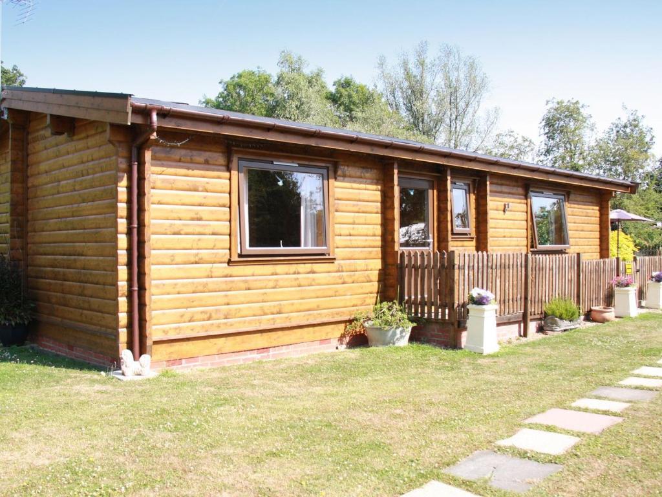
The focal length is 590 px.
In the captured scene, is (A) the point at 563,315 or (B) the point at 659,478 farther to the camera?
(A) the point at 563,315

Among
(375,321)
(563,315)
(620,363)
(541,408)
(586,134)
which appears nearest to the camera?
(541,408)

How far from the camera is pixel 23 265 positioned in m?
9.24

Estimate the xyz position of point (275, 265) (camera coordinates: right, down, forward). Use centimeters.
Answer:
(-77, 23, 809)

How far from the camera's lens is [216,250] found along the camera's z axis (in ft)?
24.6

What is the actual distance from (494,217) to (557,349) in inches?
153

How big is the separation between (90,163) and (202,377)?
3138 mm

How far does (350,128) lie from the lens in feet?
116

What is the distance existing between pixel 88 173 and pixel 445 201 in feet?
20.0

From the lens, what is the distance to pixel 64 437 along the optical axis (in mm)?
4492

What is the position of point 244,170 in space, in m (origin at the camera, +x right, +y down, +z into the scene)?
(-1.14, -1.03, 7.80)

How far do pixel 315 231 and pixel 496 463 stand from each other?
5.20 m

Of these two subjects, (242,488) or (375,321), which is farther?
(375,321)

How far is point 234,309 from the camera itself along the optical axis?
7652 millimetres

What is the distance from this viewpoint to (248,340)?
782cm

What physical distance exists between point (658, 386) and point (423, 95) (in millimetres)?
35391

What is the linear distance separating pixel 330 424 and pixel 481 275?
196 inches

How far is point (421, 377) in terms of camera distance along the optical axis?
22.1 feet

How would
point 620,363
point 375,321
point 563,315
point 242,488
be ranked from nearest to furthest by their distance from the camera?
point 242,488
point 620,363
point 375,321
point 563,315

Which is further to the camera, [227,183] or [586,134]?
[586,134]

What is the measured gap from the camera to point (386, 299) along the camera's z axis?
9.60 metres

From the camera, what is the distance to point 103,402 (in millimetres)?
5555

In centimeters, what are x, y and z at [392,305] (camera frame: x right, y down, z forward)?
(97, 90, 923)
